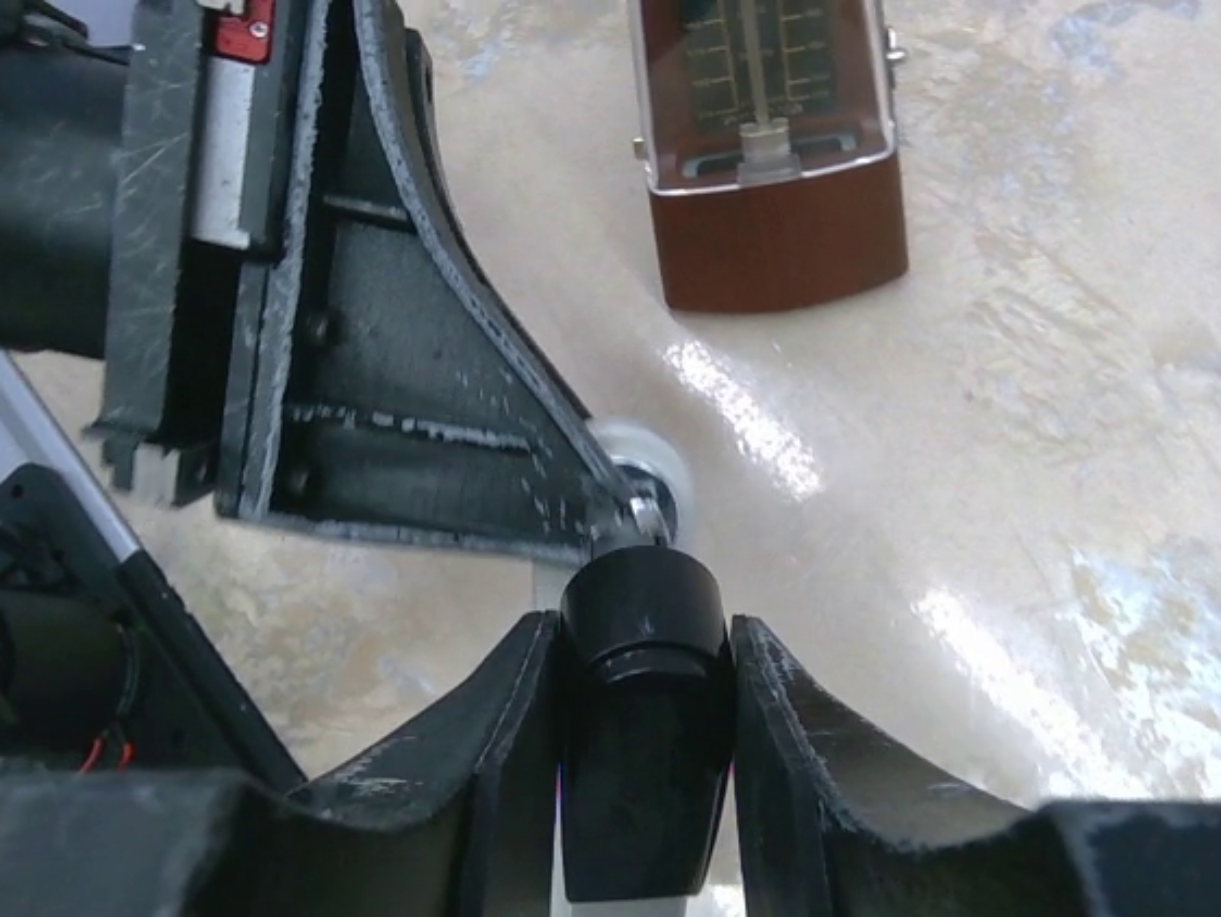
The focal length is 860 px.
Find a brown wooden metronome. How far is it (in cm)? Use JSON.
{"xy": [768, 144], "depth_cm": 26.0}
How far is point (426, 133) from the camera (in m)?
0.173
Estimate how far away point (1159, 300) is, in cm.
30.3
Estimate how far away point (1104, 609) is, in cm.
28.9
